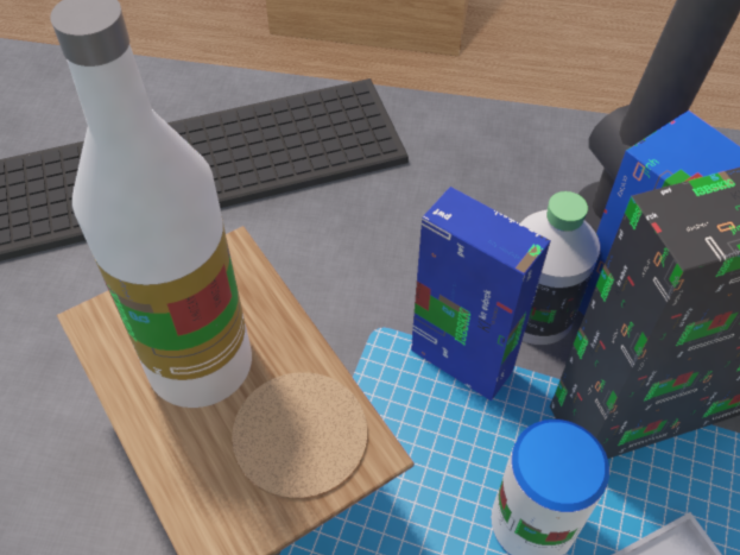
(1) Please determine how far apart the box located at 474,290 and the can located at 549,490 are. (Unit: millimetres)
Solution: 153 mm
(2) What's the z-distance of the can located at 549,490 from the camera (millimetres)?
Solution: 550 mm
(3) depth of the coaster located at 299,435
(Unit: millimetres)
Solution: 563 mm
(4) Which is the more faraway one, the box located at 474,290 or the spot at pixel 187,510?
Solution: the box located at 474,290
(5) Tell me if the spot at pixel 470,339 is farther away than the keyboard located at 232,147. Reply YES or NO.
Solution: NO
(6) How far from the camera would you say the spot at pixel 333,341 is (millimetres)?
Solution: 759 mm
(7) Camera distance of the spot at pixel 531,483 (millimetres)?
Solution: 553 mm
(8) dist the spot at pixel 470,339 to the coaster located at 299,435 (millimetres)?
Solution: 178 mm
